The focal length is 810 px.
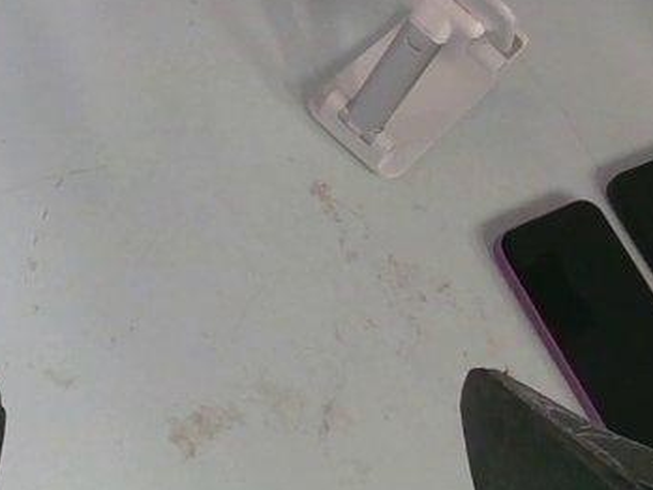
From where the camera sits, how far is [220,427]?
14.65 inches

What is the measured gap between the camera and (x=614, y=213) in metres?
0.49

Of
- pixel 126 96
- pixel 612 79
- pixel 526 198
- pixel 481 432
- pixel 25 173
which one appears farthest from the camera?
pixel 612 79

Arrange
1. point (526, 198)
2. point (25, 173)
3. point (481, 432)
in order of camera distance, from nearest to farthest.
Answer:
point (481, 432), point (25, 173), point (526, 198)

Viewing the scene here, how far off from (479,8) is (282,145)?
12.6cm

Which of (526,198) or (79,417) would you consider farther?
(526,198)

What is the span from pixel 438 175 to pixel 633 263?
0.12 metres

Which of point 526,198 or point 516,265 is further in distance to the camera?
point 526,198

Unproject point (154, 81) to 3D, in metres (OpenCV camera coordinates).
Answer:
(-0.096, -0.090, 0.443)

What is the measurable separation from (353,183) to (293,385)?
0.397 ft

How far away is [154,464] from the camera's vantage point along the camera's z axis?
1.171 feet

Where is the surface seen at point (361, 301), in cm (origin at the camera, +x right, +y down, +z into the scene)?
(1.7, 2.9, 41.9)

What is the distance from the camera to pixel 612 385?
1.406 feet

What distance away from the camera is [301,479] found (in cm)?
37.2

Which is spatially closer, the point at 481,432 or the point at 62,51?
the point at 481,432

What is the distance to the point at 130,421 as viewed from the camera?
1.188 ft

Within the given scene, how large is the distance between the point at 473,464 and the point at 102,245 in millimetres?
289

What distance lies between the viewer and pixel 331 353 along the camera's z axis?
40.2cm

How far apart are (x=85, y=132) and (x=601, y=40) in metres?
0.33

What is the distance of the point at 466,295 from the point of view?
1.432 feet

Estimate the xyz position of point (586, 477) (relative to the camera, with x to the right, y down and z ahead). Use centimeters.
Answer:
(3.0, 2.8, 9.8)

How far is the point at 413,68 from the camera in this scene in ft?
1.35

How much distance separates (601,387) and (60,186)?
0.967ft
